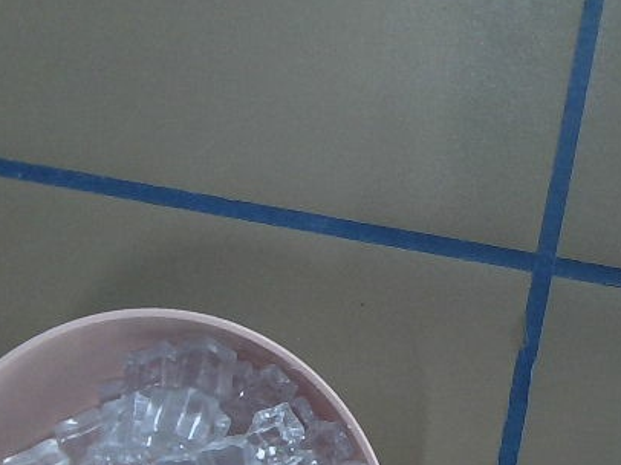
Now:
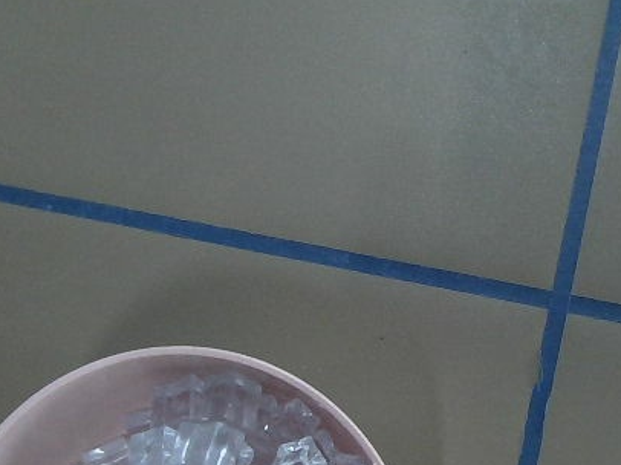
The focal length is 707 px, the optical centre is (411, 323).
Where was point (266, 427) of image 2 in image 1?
[242, 394]
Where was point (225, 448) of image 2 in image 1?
[199, 416]
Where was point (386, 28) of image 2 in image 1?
out of view
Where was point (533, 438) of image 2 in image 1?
[518, 404]
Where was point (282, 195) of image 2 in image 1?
[258, 158]
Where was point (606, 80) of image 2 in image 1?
[590, 35]
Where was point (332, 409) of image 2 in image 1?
[305, 371]
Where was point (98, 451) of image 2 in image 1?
[71, 422]
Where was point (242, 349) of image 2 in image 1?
[219, 318]
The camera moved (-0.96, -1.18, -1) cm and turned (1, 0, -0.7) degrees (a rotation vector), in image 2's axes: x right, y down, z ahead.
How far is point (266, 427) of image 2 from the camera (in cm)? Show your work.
Match in image 1: (242, 394)
Lens distortion: small
Without the rotation = (242, 394) rotated by (-1, 0, 0.7) degrees = (241, 404)
Disparity in x = 241 - 266 = -25 px
Pixels from centre = 241 - 411 = -170 px
Depth = (focal length * move right - pixels from centre * move ahead) / disparity = (707 * (-0.96) - (-170) * (-1)) / (-25) = (-678.72 - 170) / (-25) = -848.72 / (-25) = 33.9 cm
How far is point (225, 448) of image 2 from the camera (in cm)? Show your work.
Match in image 1: (199, 416)
Lens distortion: small
Without the rotation = (199, 416) rotated by (-1, 0, 0.7) degrees = (197, 426)
Disparity in x = 197 - 225 = -28 px
Pixels from centre = 197 - 411 = -214 px
Depth = (focal length * move right - pixels from centre * move ahead) / disparity = (707 * (-0.96) - (-214) * (-1)) / (-28) = (-678.72 - 214) / (-28) = -892.72 / (-28) = 31.9 cm
